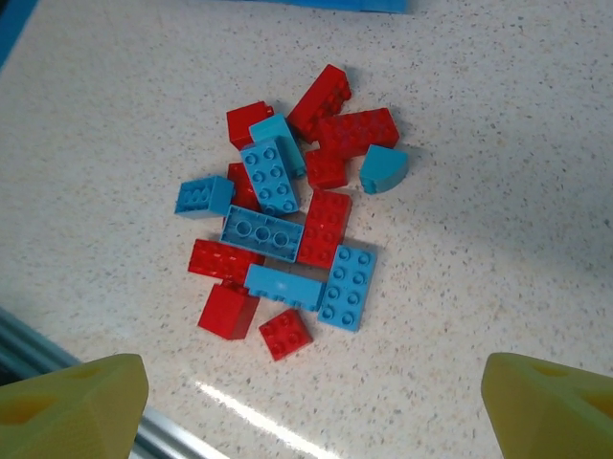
In this shot, the vertical image direction of the legos with respect to the small red brick at <285, 334> is up.
As seen in the photo, from the small red brick at <285, 334> the gripper is off to the right.
